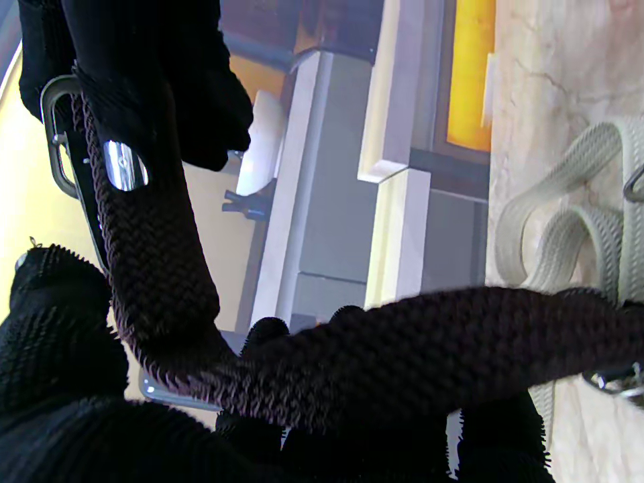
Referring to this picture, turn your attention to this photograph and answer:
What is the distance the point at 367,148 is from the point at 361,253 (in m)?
0.143

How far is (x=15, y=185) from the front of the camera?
42.3 centimetres

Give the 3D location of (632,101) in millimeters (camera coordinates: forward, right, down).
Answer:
(264, 220, -99)

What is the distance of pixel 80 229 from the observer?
1.368 ft

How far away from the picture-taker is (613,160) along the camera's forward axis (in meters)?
0.273

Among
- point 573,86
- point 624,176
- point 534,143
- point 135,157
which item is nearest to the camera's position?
point 135,157

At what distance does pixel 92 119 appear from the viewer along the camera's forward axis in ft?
0.384

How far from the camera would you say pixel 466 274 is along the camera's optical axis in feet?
1.540

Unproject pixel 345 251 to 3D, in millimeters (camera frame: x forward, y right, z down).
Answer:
(451, 29, 12)

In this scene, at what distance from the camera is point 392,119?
0.506 meters

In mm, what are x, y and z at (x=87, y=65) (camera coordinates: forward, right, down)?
(112, -72, -54)

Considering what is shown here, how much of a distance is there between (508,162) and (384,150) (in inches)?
6.05

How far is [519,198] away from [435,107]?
0.729 ft

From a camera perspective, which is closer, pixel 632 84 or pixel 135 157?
pixel 135 157

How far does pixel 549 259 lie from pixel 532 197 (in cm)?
7.5

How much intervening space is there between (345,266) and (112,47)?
359mm

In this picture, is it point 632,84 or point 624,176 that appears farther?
point 632,84

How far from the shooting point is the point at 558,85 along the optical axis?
14.42 inches

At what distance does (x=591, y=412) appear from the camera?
0.259 metres

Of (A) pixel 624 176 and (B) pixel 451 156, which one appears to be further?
(B) pixel 451 156

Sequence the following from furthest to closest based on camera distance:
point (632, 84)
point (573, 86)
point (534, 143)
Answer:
point (534, 143) > point (573, 86) > point (632, 84)

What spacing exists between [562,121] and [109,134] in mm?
386

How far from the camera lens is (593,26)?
12.71 inches
